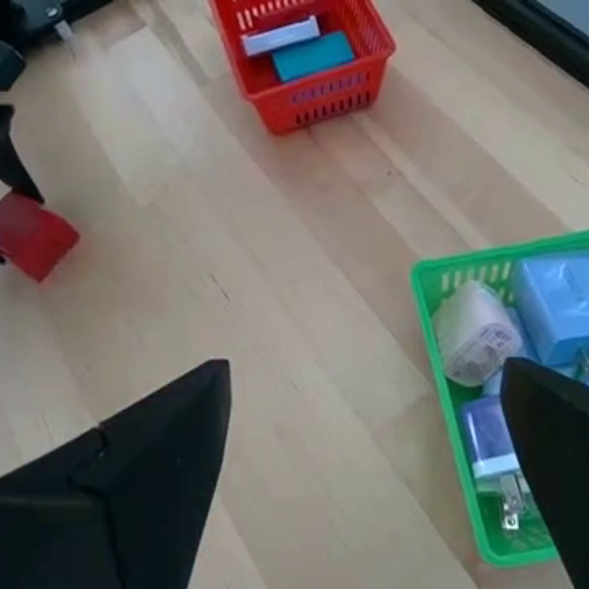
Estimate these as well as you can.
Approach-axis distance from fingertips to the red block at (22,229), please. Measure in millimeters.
272 millimeters.
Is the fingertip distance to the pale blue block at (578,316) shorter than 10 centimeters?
no
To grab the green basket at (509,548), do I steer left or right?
I'd say right.
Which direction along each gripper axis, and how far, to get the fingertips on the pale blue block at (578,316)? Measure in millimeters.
It's 119 millimeters to the right, 51 millimeters down and 152 millimeters forward in the gripper's frame.
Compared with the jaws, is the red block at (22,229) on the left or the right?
Pretty sure it's left.
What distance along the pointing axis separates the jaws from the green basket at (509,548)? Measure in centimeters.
It's 8.2 centimeters.
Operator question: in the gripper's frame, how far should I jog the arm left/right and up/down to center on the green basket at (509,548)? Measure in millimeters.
To center the green basket at (509,548) on the tool axis, the gripper moves 71 millimeters to the right and 132 millimeters down.
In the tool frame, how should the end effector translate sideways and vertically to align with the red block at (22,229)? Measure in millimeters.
To line the gripper up with the red block at (22,229) in its own frame, it should move 226 millimeters to the left and 36 millimeters down.
